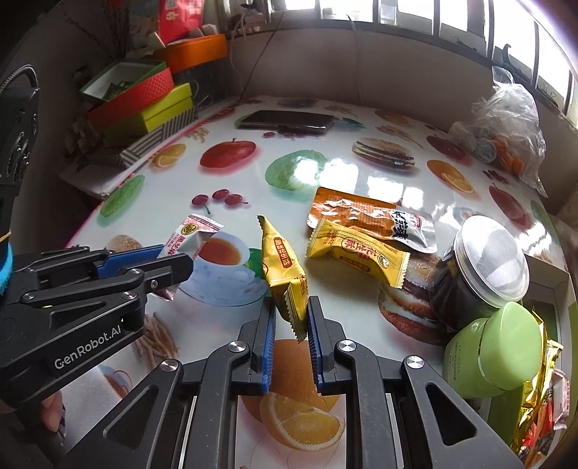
**Say which is more distant from the camera: the spot at 455,135 or the spot at 300,333.**
spot at 455,135

**nearer the camera? the spot at 261,270 or the spot at 170,79**
spot at 261,270

**I want to know how far the spot at 117,141 is from the camera. (Unit: inches) Leave out the unit.**
15.7

**How far off is the spot at 129,278 from whoever took this picture in inches? Leave out the unit.**
3.4

**depth of the spot at 284,212
(Unit: inches) Leave out the unit.**
8.4

**How far is the spot at 455,135 to the spot at 261,270 in inches? Leave out the unit.**
17.1

